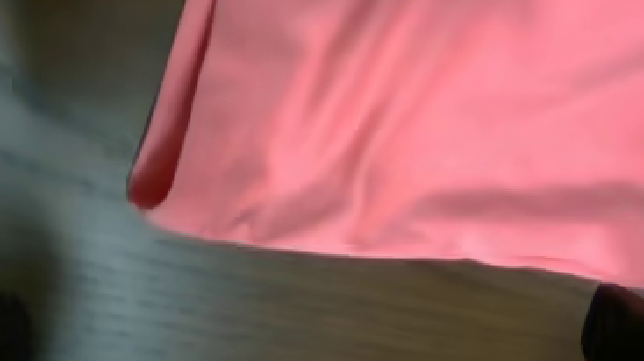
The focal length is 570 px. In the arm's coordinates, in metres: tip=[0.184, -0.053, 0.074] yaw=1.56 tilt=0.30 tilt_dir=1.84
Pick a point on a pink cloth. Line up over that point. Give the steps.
Pink cloth: at (509, 72)
Spot straight below the gripper: (212, 126)
Gap right in the picture ≈ 0.101 m
Gap up in the picture ≈ 0.010 m
Picture right, in the arm's axes = (cos(yaw), sin(yaw)) = (cos(1.56), sin(1.56)) = (0.011, 1.000)
Picture up, in the arm's axes = (-sin(yaw), cos(yaw)) = (-1.000, 0.011)
Move = gap right × picture right + gap up × picture up = 0.101 × (0.011, 1.000) + 0.010 × (-1.000, 0.011) = (-0.009, 0.101) m
Goal = tip + move = (0.184, -0.053) + (-0.009, 0.101) = (0.175, 0.048) m
Distance to move = √((-0.009)² + 0.101²) = 0.101 m
Lined up before the move (within 0.02 m)? 0.101 ≥ 0.02, so no
